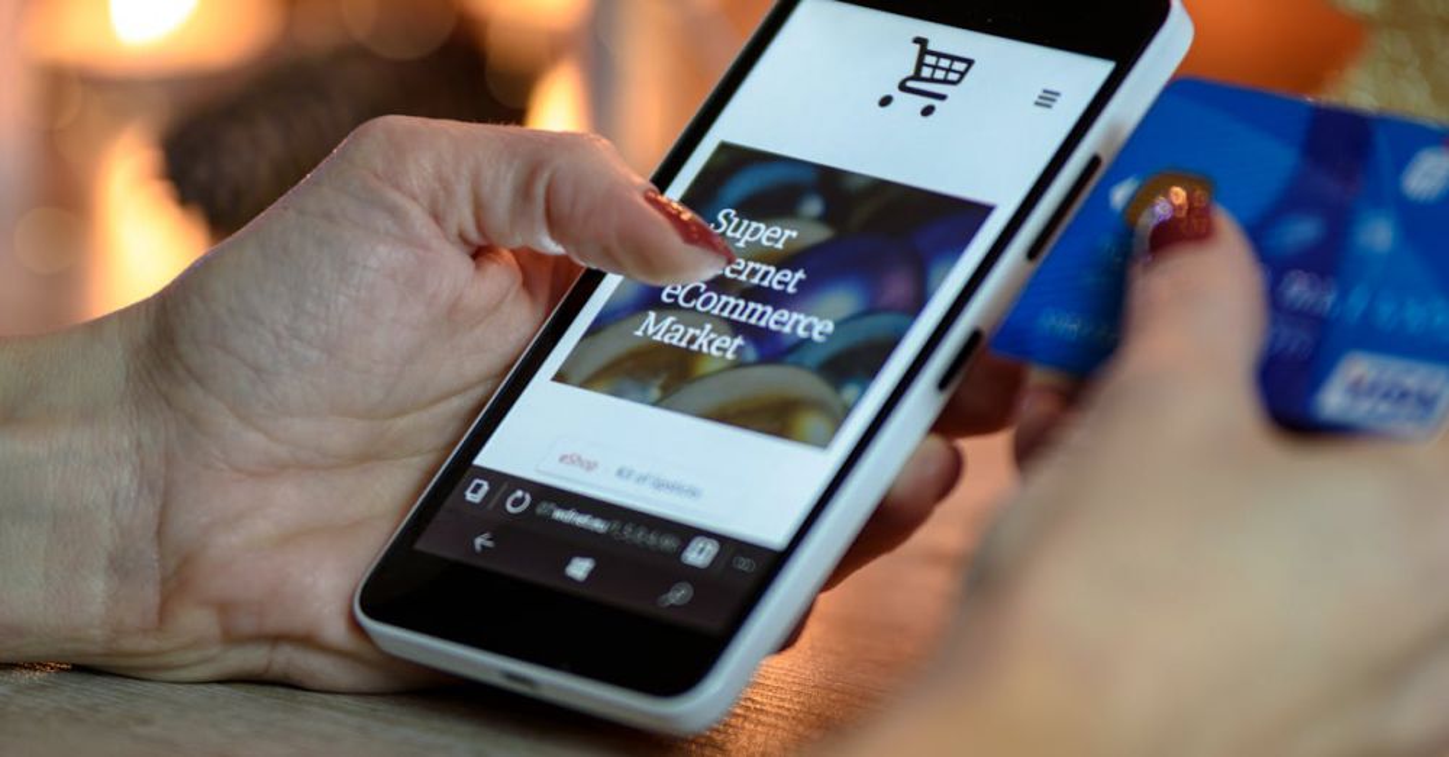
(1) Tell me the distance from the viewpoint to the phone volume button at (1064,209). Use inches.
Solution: 14.5
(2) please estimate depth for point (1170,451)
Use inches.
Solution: 11.4
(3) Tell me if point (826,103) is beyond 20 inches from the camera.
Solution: No.
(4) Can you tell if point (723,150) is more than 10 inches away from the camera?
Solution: Yes.
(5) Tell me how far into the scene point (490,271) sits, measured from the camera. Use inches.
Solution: 15.6
